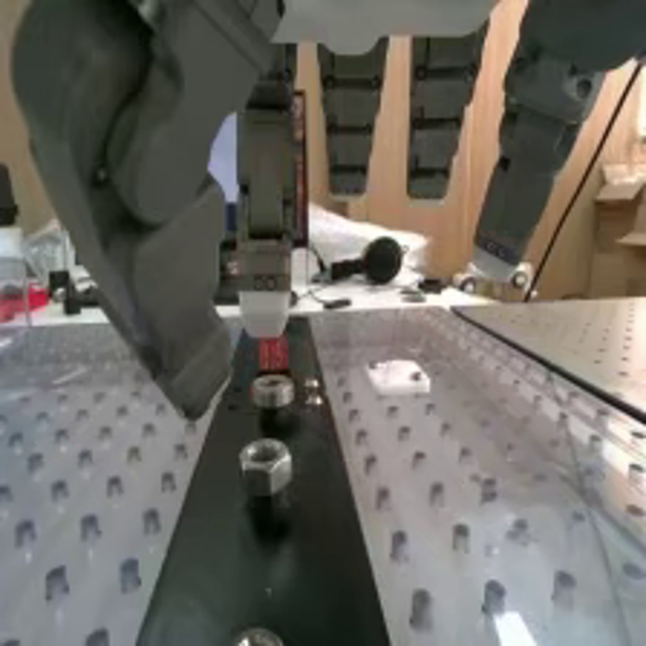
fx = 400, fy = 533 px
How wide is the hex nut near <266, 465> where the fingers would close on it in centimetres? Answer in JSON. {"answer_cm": 1.8}
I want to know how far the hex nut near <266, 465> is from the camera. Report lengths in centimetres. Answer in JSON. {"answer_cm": 14.6}
